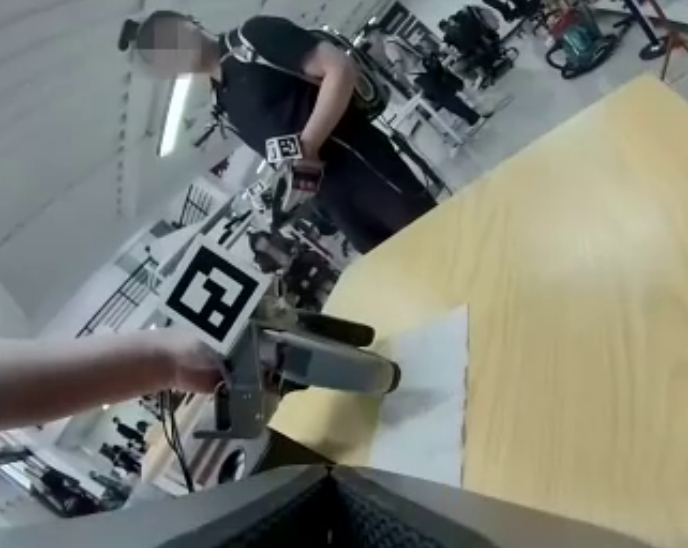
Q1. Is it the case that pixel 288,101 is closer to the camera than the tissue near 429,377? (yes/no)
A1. no

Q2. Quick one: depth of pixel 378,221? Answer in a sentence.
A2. Along the camera's viewing axis, pixel 378,221 is 1.113 meters out.

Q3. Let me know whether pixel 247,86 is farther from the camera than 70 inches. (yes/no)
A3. no

